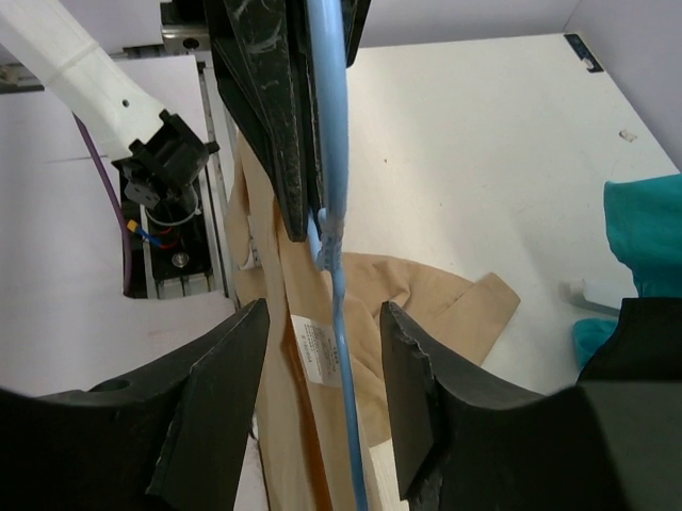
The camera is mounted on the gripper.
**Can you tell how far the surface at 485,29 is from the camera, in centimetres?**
Roughly 81.1 centimetres from the viewpoint.

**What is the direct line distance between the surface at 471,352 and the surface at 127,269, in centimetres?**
I'd say 42.9 centimetres.

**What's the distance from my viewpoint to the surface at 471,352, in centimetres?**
Depth: 50.9 centimetres.

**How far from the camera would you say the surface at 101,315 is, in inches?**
I'd say 18.9 inches.

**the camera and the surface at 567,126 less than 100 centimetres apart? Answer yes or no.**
Yes

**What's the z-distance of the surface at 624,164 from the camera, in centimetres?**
Close to 68.4 centimetres.

